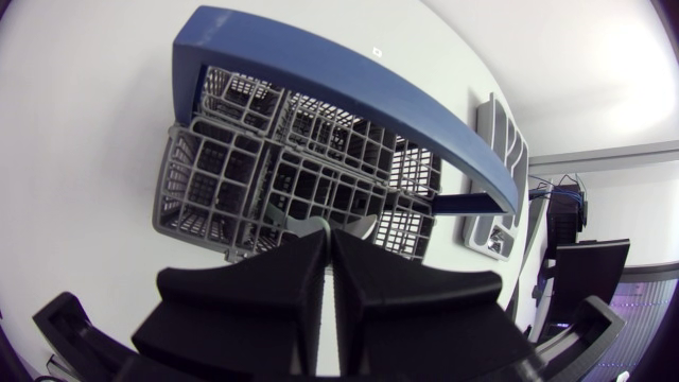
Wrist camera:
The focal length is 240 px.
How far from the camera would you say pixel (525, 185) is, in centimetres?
53.3 centimetres
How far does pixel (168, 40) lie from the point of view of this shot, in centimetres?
21.2 centimetres
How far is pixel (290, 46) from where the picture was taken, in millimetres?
56 millimetres
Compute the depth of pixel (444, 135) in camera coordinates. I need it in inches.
2.8 inches
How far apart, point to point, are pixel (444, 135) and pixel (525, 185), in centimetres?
70.9 centimetres
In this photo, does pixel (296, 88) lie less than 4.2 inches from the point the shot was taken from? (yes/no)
yes
